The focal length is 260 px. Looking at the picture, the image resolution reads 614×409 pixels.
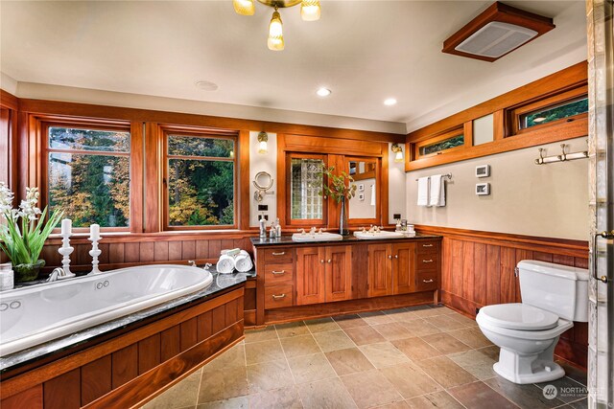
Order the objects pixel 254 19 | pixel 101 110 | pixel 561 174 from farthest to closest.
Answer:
pixel 101 110, pixel 561 174, pixel 254 19

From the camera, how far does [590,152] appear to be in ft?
3.47

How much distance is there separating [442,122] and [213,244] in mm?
3210

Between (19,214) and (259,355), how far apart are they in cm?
243

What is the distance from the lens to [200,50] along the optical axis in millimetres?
2064

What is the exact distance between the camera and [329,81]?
8.50ft

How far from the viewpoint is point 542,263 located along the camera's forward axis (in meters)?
2.18

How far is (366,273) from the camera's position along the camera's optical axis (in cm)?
312

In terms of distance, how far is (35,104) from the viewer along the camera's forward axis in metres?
2.62

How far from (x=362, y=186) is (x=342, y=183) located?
1.26 ft

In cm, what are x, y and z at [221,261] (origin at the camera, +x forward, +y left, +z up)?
(274, 89, -60)

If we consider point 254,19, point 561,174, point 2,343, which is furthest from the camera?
point 561,174

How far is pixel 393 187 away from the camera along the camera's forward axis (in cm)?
392

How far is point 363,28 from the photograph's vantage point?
1.79 m

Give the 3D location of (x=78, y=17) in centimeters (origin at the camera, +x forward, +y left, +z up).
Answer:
(172, 149, 122)

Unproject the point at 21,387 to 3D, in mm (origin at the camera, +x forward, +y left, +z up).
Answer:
(1214, 1317, -845)

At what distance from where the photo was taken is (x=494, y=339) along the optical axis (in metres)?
1.89

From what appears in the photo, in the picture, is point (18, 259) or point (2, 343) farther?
point (18, 259)

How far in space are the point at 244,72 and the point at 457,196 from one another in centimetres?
272

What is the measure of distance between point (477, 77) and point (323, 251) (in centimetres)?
231

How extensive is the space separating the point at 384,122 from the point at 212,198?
2637mm

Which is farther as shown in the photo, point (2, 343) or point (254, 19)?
point (254, 19)
